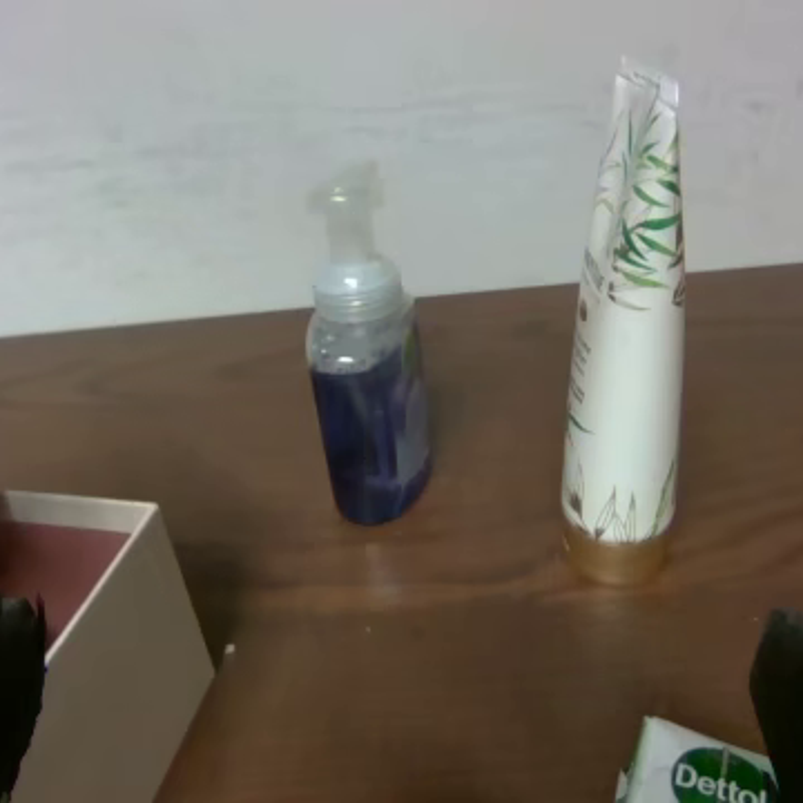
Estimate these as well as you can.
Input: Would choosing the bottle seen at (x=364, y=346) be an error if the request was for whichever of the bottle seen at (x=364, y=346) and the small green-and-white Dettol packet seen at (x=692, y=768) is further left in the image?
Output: No.
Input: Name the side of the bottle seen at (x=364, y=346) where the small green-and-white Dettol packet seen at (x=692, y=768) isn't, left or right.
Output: Left.
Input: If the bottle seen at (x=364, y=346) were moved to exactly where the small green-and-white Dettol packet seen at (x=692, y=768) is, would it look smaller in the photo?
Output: No.
